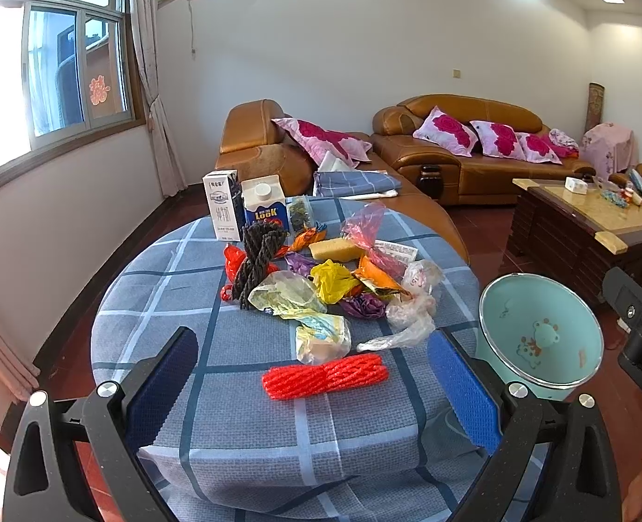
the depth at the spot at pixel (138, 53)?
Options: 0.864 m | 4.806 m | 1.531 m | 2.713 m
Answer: 1.531 m
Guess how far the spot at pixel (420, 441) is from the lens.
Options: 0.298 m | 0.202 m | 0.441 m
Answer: 0.202 m
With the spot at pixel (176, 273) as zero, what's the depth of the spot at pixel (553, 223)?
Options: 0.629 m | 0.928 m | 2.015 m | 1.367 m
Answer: 0.629 m
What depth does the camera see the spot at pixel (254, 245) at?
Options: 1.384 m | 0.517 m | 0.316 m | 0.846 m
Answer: 0.316 m
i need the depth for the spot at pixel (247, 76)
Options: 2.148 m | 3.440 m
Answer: 2.148 m
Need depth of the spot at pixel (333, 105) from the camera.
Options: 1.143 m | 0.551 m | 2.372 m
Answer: 2.372 m
